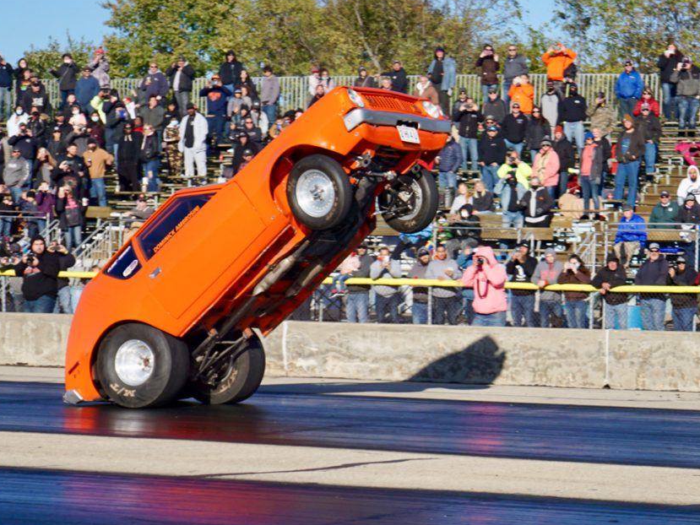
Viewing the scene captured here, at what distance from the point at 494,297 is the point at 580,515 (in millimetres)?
10587

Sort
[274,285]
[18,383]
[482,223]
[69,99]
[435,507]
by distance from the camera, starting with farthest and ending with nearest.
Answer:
[69,99], [482,223], [18,383], [274,285], [435,507]

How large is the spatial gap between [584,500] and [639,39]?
45.5 metres

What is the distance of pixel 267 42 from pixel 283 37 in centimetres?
102

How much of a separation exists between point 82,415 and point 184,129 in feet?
55.8

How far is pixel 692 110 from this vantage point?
28.8m

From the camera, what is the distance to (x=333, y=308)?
1980 cm

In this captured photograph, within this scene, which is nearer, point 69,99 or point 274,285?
point 274,285

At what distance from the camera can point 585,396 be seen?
54.7ft

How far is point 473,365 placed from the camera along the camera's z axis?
1836 cm

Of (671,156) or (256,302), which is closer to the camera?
(256,302)

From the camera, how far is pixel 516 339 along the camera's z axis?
18188 mm

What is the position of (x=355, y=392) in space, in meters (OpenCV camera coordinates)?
(0.07, 1.52, 16.67)

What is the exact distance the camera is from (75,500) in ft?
29.4

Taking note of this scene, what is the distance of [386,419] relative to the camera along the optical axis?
44.5 feet

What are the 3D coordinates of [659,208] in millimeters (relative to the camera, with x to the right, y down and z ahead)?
(5011, -869, 23194)

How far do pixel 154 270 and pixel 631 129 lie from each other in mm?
14117

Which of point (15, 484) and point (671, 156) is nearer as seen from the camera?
point (15, 484)

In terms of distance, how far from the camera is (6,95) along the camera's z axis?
34969 millimetres

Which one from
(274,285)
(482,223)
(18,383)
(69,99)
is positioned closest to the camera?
(274,285)

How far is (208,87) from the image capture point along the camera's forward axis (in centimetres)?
3146

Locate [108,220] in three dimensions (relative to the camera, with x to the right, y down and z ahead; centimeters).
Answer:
(-452, -78, 2667)

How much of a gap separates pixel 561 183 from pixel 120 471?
1646cm
